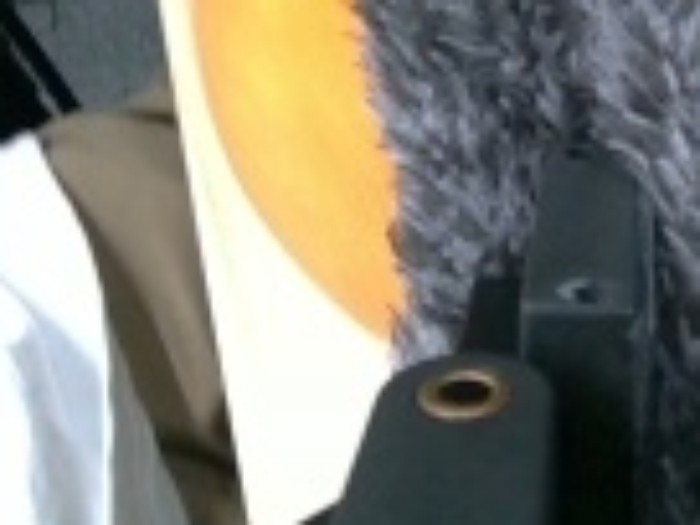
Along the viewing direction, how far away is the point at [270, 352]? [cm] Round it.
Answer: The distance between the lens and the point at [270, 352] is 21 centimetres.
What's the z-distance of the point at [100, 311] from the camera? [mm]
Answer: The range from the camera to the point at [100, 311] is 341 millimetres.
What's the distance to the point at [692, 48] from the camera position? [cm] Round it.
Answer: From the viewpoint of this photo, the point at [692, 48] is 8 centimetres away.
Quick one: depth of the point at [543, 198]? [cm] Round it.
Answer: From the viewpoint of this photo, the point at [543, 198] is 8 centimetres away.
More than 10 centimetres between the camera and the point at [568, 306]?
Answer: No.
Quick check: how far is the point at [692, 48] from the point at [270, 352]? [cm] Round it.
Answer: The segment joining the point at [692, 48] and the point at [270, 352] has a length of 14 centimetres.
